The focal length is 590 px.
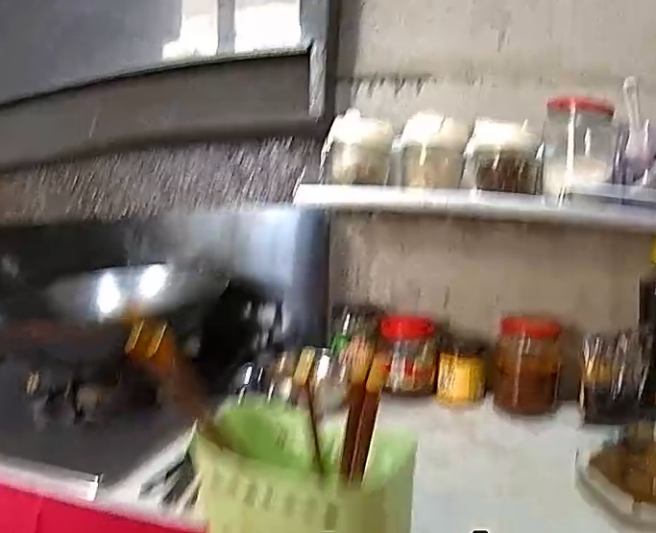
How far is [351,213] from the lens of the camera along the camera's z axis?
0.873m

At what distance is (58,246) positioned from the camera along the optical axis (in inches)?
41.00

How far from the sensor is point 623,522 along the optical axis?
475mm

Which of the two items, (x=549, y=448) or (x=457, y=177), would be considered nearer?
(x=549, y=448)

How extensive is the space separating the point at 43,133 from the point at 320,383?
27.24 inches

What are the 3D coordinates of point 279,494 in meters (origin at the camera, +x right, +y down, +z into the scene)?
(-0.031, 0.136, 0.339)

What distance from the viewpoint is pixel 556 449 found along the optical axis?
649 millimetres

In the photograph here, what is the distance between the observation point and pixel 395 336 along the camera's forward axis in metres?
0.807

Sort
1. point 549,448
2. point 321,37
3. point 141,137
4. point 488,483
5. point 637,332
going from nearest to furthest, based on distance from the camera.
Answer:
point 488,483, point 549,448, point 637,332, point 321,37, point 141,137

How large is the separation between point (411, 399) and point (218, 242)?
0.390m

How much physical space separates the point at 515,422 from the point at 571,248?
0.841 feet

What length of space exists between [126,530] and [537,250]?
63.0 centimetres

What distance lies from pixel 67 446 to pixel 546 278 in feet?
2.198

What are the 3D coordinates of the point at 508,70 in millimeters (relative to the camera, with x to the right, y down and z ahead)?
(240, -285, 776)

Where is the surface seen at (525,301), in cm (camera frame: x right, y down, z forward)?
(27.9, 4.3, 80.9)

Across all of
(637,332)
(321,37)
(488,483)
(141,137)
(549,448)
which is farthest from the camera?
(141,137)

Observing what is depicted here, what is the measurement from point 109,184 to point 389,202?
1.761 feet

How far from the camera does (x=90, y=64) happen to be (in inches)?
35.76

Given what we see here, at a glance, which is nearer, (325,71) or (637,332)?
(637,332)

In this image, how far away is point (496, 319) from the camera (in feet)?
2.703

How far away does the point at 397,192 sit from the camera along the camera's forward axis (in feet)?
2.346

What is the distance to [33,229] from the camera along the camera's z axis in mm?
1058

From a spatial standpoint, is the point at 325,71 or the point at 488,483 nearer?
the point at 488,483
